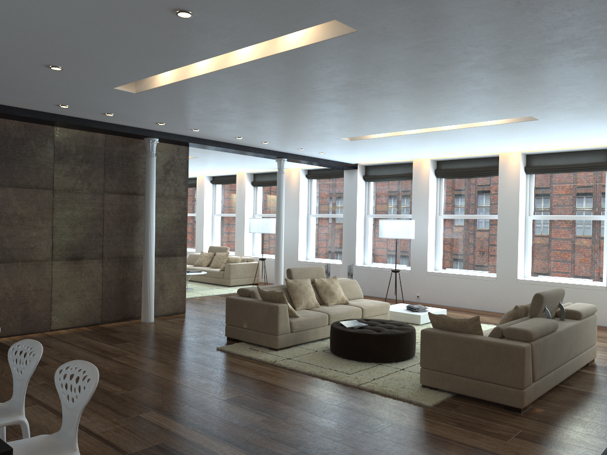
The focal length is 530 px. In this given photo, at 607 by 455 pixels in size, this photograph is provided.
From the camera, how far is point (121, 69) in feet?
16.0

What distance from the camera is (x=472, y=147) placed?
911 centimetres

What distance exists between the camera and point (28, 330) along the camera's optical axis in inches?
284

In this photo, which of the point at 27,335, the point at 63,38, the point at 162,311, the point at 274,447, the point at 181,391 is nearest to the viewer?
the point at 274,447

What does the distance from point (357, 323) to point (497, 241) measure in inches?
184

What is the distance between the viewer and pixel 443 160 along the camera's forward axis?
11.0 m

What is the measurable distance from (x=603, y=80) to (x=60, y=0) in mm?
4627

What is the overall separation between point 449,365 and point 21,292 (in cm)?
565

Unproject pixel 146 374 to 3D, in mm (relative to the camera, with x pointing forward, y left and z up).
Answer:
(5471, 1632, -1527)

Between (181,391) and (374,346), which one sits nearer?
(181,391)

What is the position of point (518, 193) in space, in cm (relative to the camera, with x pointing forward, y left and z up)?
(969, -396, 63)

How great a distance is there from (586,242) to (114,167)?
805 cm

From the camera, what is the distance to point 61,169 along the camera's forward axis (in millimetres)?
7509

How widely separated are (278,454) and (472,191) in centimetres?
822

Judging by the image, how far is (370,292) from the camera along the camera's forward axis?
11836mm

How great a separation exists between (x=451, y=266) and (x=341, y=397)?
666 centimetres

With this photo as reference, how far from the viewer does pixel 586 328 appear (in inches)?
237

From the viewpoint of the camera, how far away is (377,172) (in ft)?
39.7

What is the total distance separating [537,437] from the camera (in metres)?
4.03

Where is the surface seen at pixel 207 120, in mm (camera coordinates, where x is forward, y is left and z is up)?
(7243, 1319, 1474)

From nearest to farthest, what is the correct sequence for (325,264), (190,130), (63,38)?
1. (63,38)
2. (190,130)
3. (325,264)

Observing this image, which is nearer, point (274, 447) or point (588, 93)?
point (274, 447)

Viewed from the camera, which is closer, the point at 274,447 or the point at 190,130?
the point at 274,447
